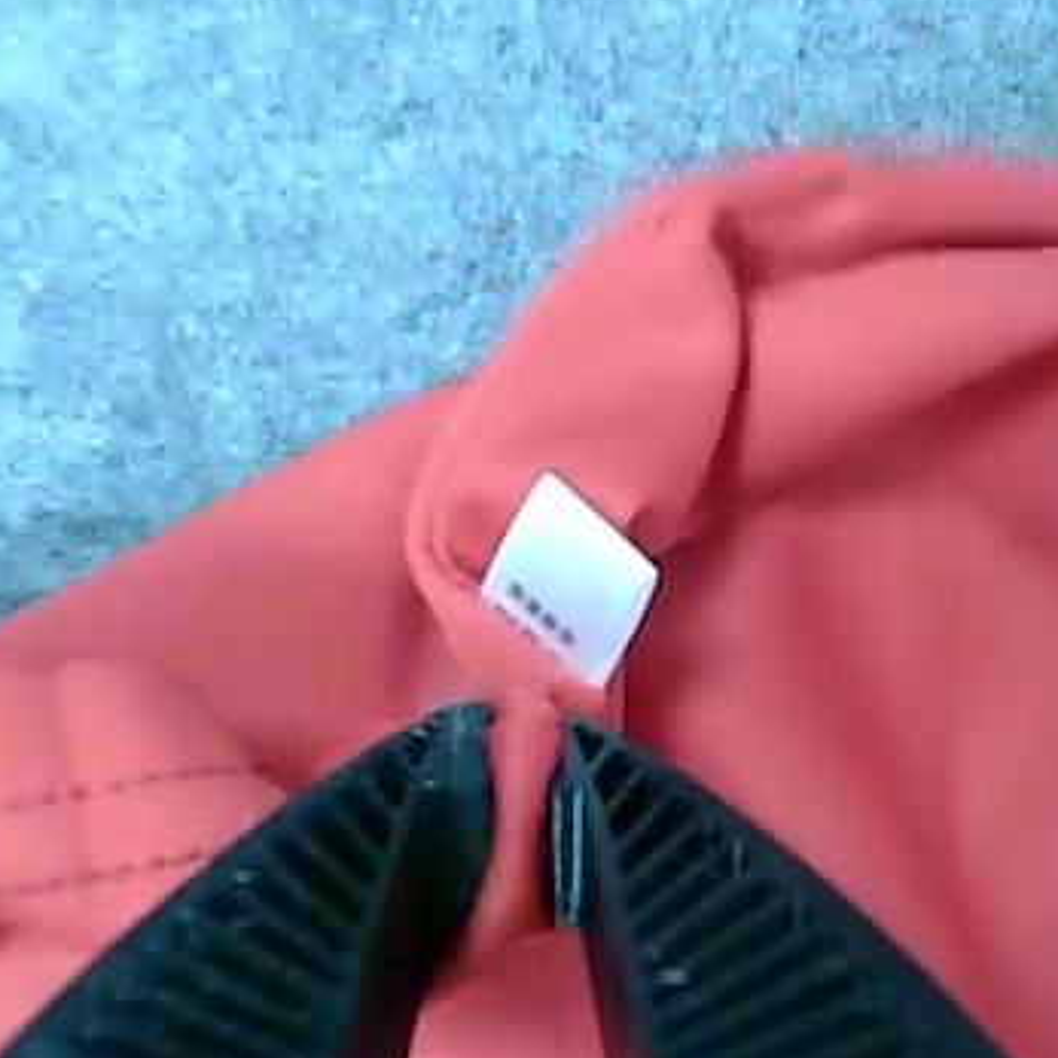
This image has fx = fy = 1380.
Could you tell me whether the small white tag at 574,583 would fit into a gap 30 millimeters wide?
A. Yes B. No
A
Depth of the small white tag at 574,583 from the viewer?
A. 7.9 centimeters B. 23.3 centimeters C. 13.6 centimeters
C
